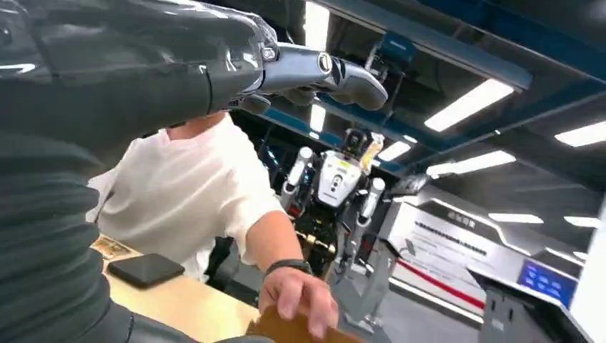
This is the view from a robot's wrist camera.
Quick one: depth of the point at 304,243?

roughly 2.25 metres

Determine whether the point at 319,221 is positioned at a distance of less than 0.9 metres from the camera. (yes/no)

no

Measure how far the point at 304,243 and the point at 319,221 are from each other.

roughly 0.20 metres

